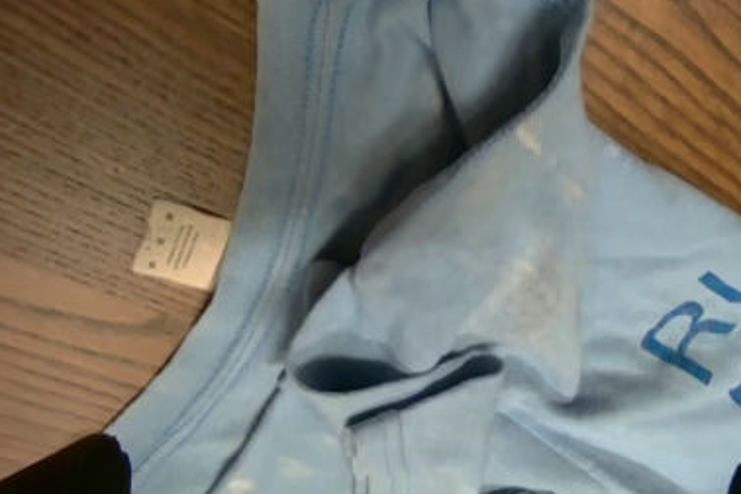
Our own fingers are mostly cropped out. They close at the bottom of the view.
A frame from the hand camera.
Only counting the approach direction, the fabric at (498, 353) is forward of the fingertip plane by 10 centimetres.
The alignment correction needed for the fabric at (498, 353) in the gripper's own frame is 2 centimetres right and 5 centimetres down.
